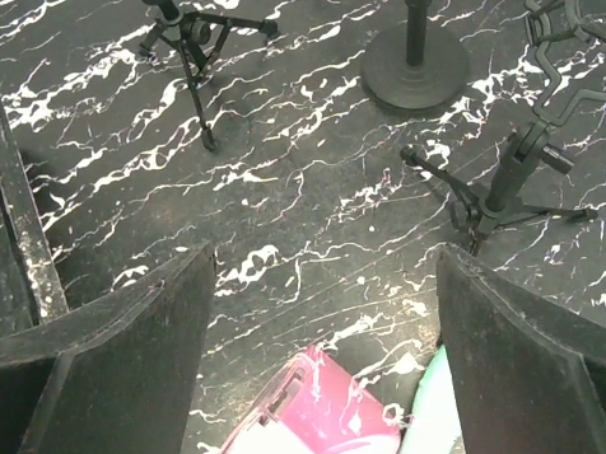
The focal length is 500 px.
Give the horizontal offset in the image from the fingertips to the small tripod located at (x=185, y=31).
Left by 5.3in
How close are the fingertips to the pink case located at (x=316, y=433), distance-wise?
About 5.7in
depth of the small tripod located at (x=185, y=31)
About 18.5in
